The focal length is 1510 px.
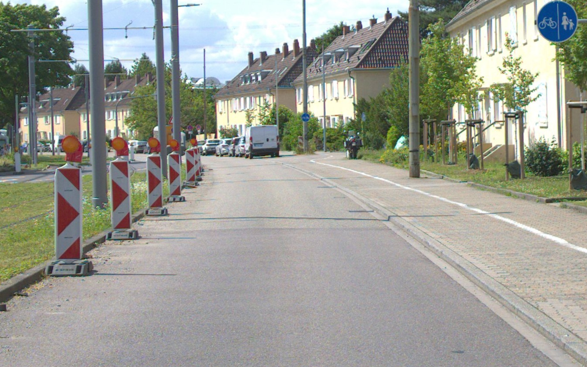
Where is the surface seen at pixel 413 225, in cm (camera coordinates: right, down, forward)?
(192, 67, 2427)

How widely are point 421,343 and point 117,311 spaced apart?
3.22 m

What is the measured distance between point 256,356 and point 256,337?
0.99 meters

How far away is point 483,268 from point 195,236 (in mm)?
7517

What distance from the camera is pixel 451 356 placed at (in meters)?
10.7

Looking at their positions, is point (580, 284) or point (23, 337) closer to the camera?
point (23, 337)

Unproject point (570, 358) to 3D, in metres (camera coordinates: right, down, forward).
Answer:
(1.95, 1.23, 10.62)

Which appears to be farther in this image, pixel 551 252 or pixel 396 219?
pixel 396 219

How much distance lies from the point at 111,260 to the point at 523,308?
7057 millimetres

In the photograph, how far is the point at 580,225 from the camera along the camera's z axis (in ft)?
72.3

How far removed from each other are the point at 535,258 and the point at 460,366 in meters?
7.03

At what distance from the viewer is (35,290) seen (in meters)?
15.0

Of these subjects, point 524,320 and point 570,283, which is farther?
point 570,283

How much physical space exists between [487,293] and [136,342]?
4.35 m

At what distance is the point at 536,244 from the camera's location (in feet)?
63.1

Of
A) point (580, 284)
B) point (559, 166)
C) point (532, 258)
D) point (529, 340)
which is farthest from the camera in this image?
point (559, 166)

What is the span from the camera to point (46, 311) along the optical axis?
13.3 m

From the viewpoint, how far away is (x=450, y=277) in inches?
624

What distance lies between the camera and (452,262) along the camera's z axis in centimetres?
1760

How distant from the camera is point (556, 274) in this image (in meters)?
15.3

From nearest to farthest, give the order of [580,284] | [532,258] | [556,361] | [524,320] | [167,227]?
[556,361], [524,320], [580,284], [532,258], [167,227]

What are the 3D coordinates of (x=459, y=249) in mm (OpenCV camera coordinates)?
(2049, 804, 18639)

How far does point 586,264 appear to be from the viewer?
16157 millimetres
